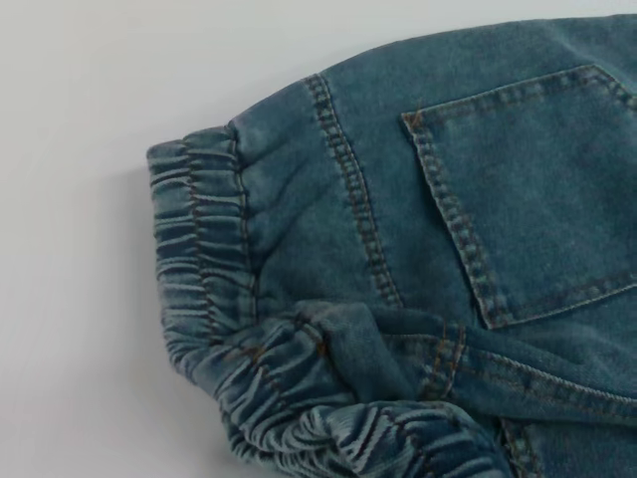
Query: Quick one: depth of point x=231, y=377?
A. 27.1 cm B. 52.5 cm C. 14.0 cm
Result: A.
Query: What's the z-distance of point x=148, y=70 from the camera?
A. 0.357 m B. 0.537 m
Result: A.
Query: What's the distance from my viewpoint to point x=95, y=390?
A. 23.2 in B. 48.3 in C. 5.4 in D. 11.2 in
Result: D.
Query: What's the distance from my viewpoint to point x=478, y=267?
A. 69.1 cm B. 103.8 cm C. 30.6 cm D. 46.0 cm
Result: C.
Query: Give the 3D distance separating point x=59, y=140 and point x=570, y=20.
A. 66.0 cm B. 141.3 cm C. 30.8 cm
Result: C.
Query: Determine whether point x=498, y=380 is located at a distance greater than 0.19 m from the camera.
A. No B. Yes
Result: B.
